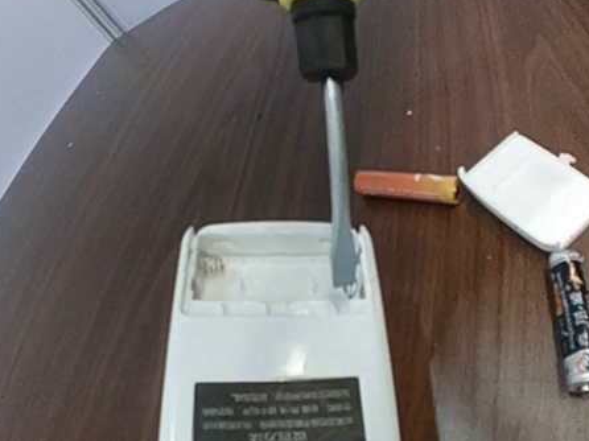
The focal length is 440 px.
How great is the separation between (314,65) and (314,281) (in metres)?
0.057

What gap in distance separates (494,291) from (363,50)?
0.178m

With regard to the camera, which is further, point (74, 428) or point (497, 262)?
point (74, 428)

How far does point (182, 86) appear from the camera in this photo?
36.8 centimetres

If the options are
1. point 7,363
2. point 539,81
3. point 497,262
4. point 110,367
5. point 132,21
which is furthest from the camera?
point 132,21

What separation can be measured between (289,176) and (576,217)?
0.132 meters

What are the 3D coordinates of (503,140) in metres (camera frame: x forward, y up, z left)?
(0.165, 0.033, -0.084)

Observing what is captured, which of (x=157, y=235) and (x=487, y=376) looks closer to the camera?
(x=487, y=376)

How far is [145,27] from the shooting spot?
635 mm

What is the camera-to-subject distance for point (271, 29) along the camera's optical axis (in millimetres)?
349

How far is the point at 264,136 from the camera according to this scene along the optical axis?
250mm

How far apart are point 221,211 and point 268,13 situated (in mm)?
238

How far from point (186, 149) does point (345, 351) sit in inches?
8.75

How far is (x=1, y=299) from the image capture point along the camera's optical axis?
1.058ft

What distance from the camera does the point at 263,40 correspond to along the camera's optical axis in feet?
1.121

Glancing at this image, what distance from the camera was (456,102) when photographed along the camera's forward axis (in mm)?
191

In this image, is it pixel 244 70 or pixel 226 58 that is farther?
pixel 226 58

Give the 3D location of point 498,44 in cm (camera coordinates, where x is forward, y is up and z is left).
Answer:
(20.0, 9.1, -10.4)

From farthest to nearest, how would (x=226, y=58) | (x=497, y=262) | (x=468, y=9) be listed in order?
(x=226, y=58), (x=468, y=9), (x=497, y=262)

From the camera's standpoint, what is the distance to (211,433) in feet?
0.277

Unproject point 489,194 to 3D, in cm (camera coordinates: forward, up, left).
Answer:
(14.9, 1.0, -7.0)

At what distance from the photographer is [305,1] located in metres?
0.091

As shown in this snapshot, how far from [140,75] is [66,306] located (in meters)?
0.304
